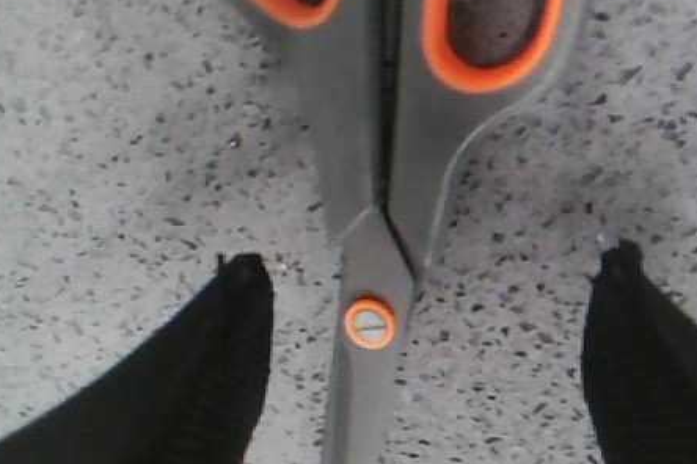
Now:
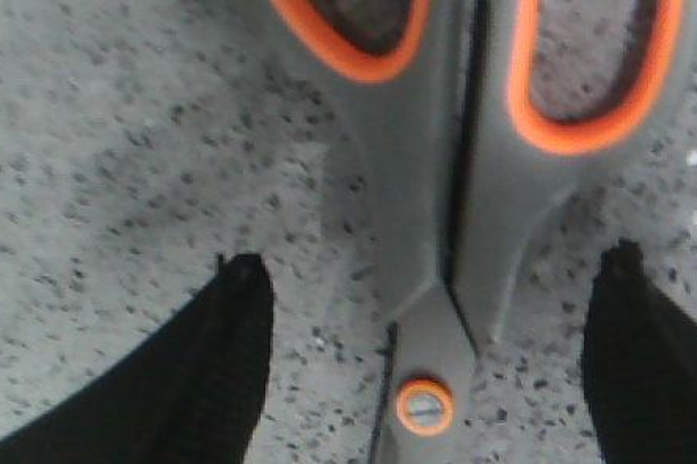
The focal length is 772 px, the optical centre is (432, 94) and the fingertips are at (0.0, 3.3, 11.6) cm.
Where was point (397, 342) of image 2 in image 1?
[345, 265]
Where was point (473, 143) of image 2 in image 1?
[398, 84]
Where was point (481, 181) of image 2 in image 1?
[404, 117]
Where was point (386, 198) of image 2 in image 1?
[325, 133]
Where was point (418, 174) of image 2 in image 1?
[351, 112]
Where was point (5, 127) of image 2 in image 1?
[5, 73]
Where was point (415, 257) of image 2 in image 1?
[354, 188]
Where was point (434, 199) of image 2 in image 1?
[368, 135]
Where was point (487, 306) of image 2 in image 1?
[419, 233]
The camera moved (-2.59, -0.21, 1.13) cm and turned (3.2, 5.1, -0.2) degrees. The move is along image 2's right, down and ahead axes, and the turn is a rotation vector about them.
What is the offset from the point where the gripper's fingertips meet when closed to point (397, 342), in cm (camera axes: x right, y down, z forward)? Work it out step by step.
Same point in image 1: (345, 265)
Lens distortion: small
With the camera's turn undone = (345, 265) rotated by (-3.2, -5.1, 0.2) degrees = (272, 313)
Shift in x = 272 - 397 = -125 px
Pixels from centre = 272 - 432 = -160 px
Depth = (focal length · move right - pixels from centre · move ahead) / shift = (772 · (-2.59) - (-160) · 1.13) / (-125) = (-1999.48 - (-180.8)) / (-125) = -1818.68 / (-125) = 14.5 cm
Right of the camera = (x - centre x) · depth / focal length = (397 - 432) · 14.5 / 772 = -0.7 cm
Down from the camera = (y - centre y) · depth / focal length = (342 - 94) · 14.5 / 772 = 4.7 cm
From the fingertips = (right, down, depth) - fingertips = (-0.7, 4.7, 14.5) - (0.0, 3.3, 11.6) = (-0.7, 1.4, 2.9) cm
If I closed now, would that point be between the fingertips? no
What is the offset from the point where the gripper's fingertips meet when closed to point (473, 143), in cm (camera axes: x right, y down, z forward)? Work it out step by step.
Same point in image 1: (398, 84)
Lens distortion: small
With the camera's turn undone = (398, 84) rotated by (-3.2, -5.1, 0.2) degrees = (329, 127)
Shift in x = 329 - 473 = -144 px
Pixels from centre = 329 - 432 = -103 px
Depth = (focal length · move right - pixels from centre · move ahead) / shift = (772 · (-2.59) - (-103) · 1.13) / (-144) = (-1999.48 - (-116.39)) / (-144) = -1883.09 / (-144) = 13.1 cm
Right of the camera = (x - centre x) · depth / focal length = (473 - 432) · 13.1 / 772 = 0.7 cm
Down from the camera = (y - centre y) · depth / focal length = (143 - 94) · 13.1 / 772 = 0.8 cm
From the fingertips = (right, down, depth) - fingertips = (0.7, 0.8, 13.1) - (0.0, 3.3, 11.6) = (0.7, -2.5, 1.5) cm
If I closed now, would that point be between the fingertips? no
